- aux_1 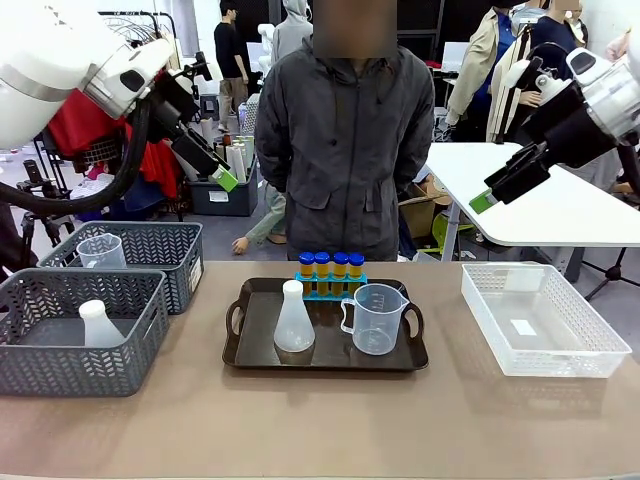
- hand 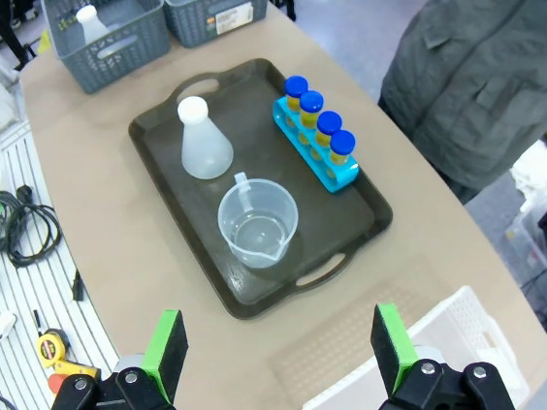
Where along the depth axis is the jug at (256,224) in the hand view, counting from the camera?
52.5 centimetres

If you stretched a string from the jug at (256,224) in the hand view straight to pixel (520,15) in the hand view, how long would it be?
52.4 centimetres

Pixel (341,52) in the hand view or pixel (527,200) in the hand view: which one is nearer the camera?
pixel (527,200) in the hand view

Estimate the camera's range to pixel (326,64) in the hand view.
65.8 centimetres

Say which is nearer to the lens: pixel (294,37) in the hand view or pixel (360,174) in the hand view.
pixel (360,174) in the hand view

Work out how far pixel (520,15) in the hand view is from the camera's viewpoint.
37.4 centimetres

